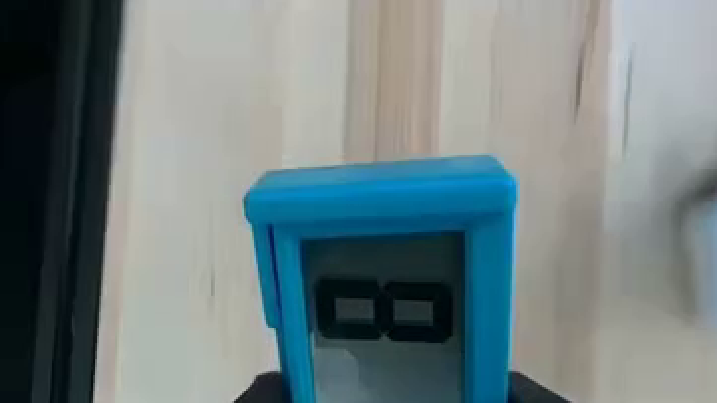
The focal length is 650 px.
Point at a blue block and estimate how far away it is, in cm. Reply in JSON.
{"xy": [378, 394], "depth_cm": 9.4}
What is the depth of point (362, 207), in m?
0.08
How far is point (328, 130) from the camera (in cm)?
18.3
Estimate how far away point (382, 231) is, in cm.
8.5
